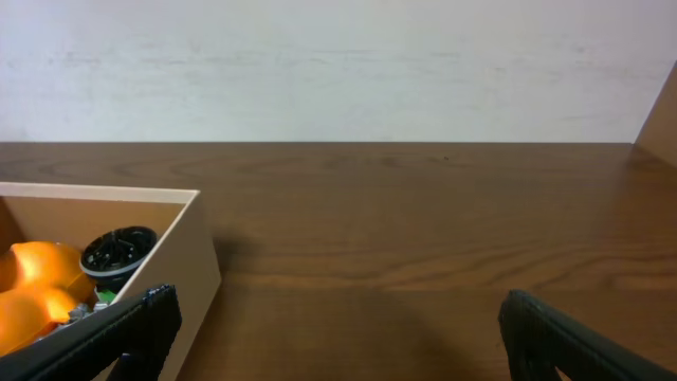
From where this photo was taken, how far away is the point at x=224, y=21, in inches?

20.3 inches

From where this photo was taken, how far away is the point at x=213, y=348, in inches?

10.5 inches

From the camera, how far is the point at x=369, y=106, in inches?

23.0 inches

What's the depth of the point at x=244, y=242 in this frame, in inches?

14.8 inches

How far does the point at x=216, y=39 lie from the point of view of this shot, in inches?

20.9 inches

Length of the straight line joining the point at x=244, y=242 and the point at x=214, y=364, in inches?

5.6 inches

Tell me if the point at x=307, y=105 is nearer to the camera than 9 inches. (yes/no)

no

Please report the distance between the lens and the point at x=214, y=364. Measure in inches.

10.1 inches

